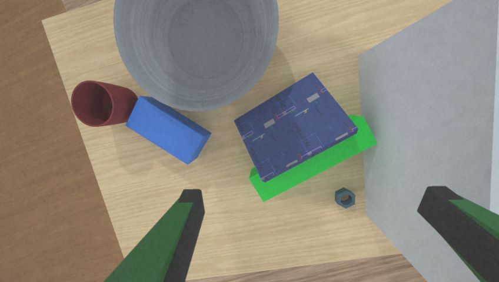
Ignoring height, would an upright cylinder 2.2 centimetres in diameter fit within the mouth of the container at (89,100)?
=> yes
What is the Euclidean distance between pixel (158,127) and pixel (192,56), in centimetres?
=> about 8.8 centimetres
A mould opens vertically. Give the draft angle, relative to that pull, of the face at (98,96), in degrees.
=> about 4 deg
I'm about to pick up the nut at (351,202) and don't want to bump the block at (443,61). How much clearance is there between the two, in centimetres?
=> about 1.5 centimetres
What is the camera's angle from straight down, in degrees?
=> about 11 deg
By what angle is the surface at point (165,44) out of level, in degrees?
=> about 46 deg
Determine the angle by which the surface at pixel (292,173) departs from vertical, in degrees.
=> about 90 deg
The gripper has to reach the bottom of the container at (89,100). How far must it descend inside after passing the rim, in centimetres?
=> about 3.7 centimetres
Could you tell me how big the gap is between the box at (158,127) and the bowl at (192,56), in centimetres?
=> about 1.9 centimetres
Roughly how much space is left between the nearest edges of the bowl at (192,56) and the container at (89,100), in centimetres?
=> about 3.0 centimetres
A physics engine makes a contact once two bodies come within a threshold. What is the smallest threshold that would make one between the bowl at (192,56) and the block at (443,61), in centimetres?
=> about 8.7 centimetres
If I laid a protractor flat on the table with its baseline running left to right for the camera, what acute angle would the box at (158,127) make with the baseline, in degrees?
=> about 32 deg
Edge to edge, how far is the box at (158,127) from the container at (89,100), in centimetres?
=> about 0.7 centimetres
